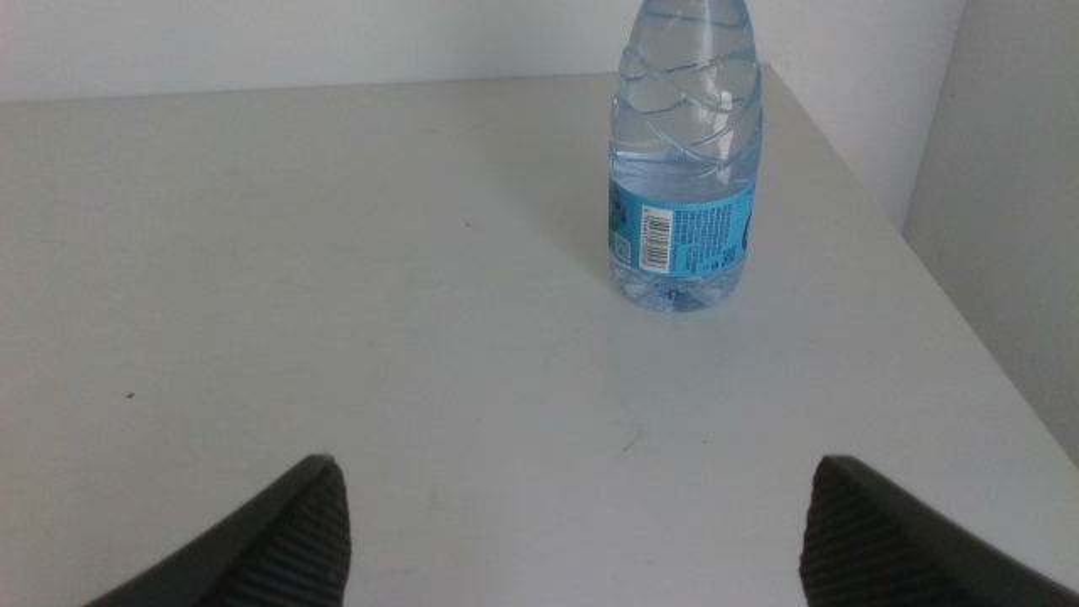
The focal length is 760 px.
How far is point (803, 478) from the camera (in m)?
0.290
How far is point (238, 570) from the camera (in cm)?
8.2
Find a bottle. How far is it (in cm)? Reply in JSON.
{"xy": [687, 117], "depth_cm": 30.8}
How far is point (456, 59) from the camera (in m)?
0.603
